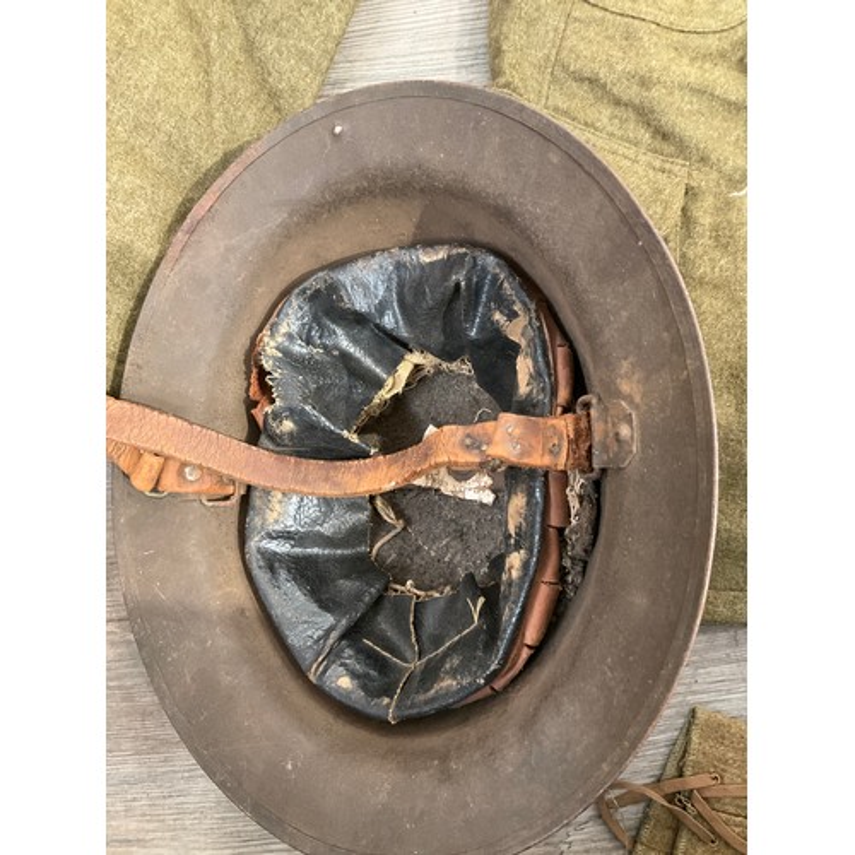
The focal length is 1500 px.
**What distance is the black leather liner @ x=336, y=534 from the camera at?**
69.6 cm

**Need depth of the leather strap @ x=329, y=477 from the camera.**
64.1 cm

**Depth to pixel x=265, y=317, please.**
67.9 cm

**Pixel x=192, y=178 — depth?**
71.4 cm

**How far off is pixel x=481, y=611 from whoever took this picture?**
66.1 cm

